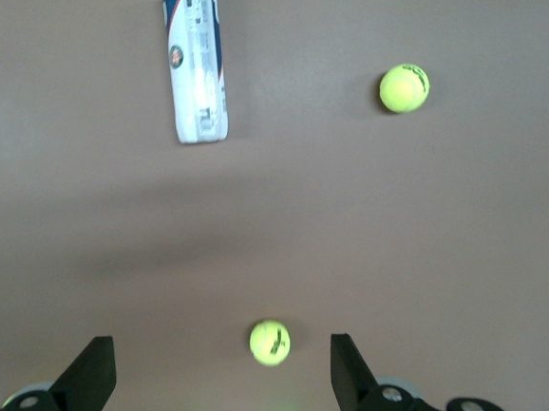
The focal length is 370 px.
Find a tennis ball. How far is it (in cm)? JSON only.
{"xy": [404, 85], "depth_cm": 51.0}
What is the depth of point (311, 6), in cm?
53.7
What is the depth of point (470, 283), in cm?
63.3
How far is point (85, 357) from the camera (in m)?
0.133
